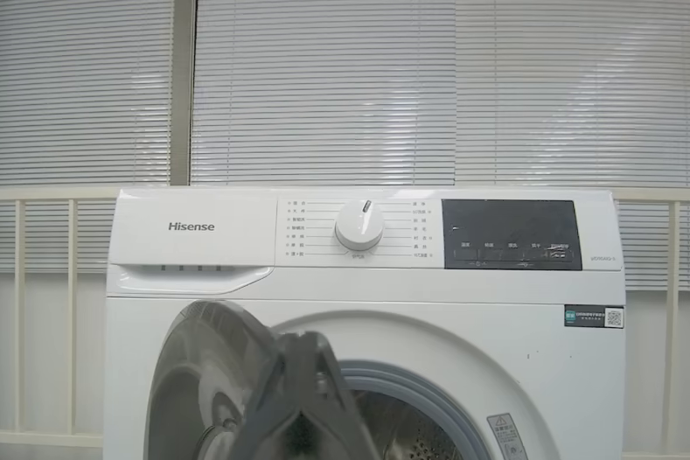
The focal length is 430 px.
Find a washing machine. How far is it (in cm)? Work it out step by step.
Position in the image: (456, 283)
Edges: (105, 393), (623, 393)
Size in pixels = 623 - 105 = 518 px
Actual size ≈ 57.1 cm
Distance = focal length × actual size / size in pixels = 430 × 57.1 / 518 = 47.4 cm
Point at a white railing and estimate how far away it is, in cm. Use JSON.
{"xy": [673, 456], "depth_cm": 124.8}
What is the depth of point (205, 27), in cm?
117.0
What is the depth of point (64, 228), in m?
1.128
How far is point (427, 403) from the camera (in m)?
0.480
